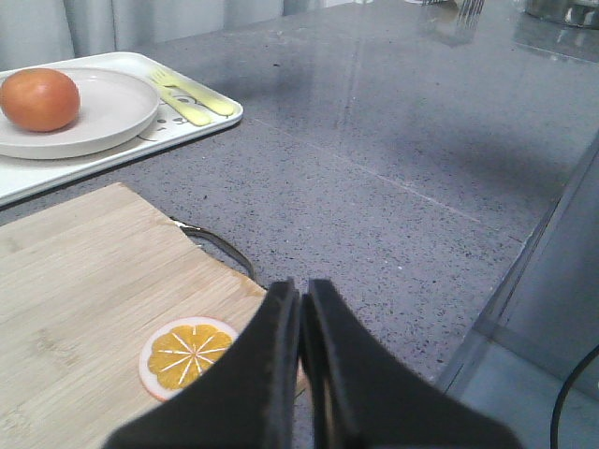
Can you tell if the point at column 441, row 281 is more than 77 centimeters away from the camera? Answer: no
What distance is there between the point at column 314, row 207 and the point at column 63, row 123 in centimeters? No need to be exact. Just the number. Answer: 27
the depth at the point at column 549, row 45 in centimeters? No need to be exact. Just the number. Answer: 96
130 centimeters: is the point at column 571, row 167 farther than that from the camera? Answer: no
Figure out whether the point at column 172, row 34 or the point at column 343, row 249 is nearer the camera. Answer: point at column 343, row 249
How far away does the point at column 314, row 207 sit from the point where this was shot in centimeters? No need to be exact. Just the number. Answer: 42
